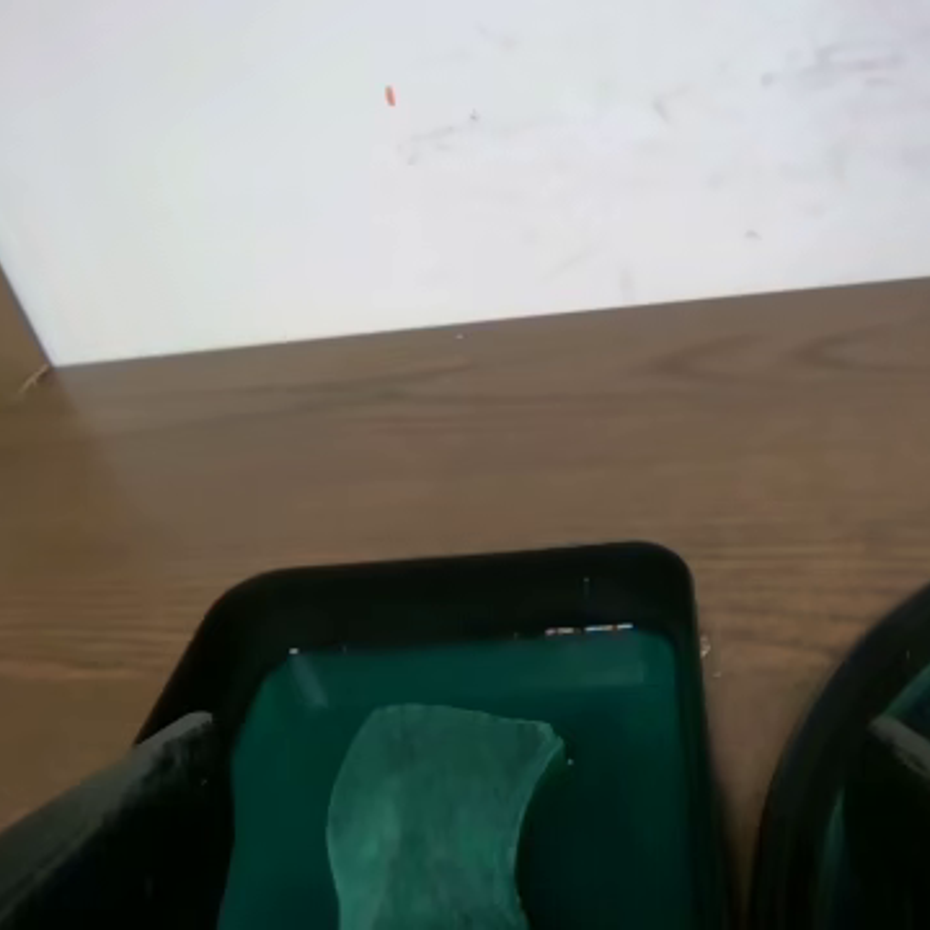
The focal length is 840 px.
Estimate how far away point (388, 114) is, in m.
0.557
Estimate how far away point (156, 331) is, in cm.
67.9
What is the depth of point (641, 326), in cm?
57.5
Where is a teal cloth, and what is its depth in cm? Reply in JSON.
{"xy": [437, 815], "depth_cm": 24.8}
